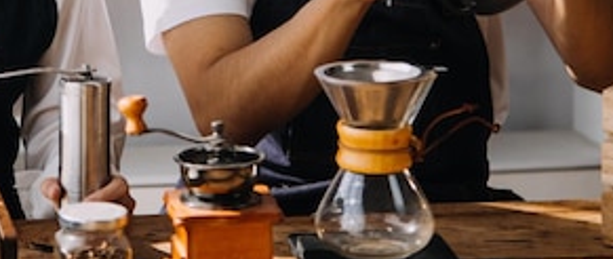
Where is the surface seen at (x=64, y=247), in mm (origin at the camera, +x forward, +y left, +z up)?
(1859, 256, -125)

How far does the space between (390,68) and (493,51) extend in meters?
0.86

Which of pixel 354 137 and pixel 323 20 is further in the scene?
pixel 323 20

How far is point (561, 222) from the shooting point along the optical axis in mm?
2297

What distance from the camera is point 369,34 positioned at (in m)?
2.70

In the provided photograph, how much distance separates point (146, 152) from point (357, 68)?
2124 millimetres

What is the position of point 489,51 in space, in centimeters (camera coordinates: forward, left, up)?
(284, -29, 12)

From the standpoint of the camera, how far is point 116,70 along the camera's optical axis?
103 inches

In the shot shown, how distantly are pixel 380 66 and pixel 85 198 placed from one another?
374mm

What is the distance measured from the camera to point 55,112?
8.42 ft

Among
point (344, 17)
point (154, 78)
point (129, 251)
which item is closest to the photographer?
point (129, 251)

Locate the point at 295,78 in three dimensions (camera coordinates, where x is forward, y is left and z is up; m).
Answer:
(2.54, 0.02, 0.07)

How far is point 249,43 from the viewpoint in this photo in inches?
103

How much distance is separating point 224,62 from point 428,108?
1.14ft

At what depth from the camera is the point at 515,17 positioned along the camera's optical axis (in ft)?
14.4

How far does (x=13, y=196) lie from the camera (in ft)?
8.56

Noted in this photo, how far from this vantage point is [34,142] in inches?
102

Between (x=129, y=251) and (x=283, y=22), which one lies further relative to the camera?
(x=283, y=22)

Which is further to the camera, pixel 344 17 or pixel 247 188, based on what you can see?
pixel 344 17

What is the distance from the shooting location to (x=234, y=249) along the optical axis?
1917mm

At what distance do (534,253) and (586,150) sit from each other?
2014 mm

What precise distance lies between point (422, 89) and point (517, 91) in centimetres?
251

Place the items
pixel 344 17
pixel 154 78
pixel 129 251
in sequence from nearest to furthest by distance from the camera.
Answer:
pixel 129 251
pixel 344 17
pixel 154 78
